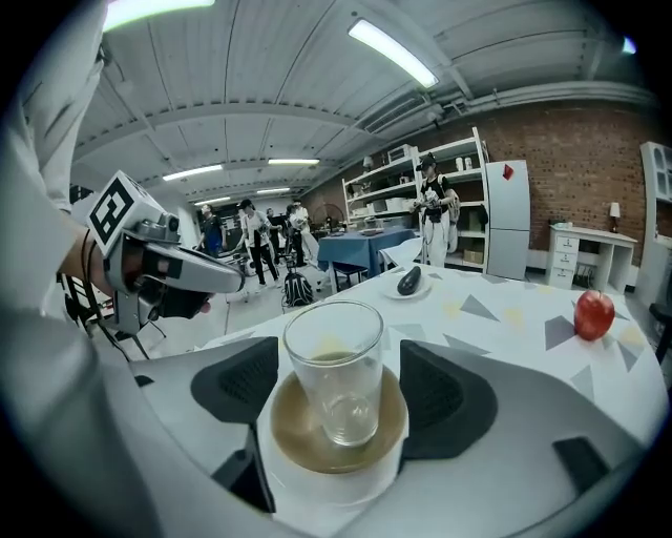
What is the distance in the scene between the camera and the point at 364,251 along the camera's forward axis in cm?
121.2

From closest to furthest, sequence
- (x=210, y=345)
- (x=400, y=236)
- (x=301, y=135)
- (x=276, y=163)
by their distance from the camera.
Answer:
(x=210, y=345)
(x=400, y=236)
(x=301, y=135)
(x=276, y=163)

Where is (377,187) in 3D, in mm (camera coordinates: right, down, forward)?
(815, -1594, 3097)

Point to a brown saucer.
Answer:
(297,429)

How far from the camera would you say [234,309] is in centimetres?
213.5

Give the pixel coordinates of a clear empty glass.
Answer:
[333, 361]

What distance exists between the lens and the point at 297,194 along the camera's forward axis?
6044 millimetres

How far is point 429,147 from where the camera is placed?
232.9 centimetres

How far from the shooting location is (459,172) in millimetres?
1647

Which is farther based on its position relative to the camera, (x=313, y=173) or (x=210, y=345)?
(x=313, y=173)

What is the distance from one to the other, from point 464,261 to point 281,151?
444.5 cm

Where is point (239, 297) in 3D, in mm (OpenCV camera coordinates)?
(-1740, 603, 2521)

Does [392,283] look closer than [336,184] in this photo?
Yes

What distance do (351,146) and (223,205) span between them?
491.3cm

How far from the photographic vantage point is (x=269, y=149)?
122.19 inches

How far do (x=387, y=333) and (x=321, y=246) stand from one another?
155.7cm

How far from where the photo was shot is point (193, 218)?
4444mm

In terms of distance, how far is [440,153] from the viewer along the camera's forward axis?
6.244 feet

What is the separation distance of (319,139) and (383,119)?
153.2 cm
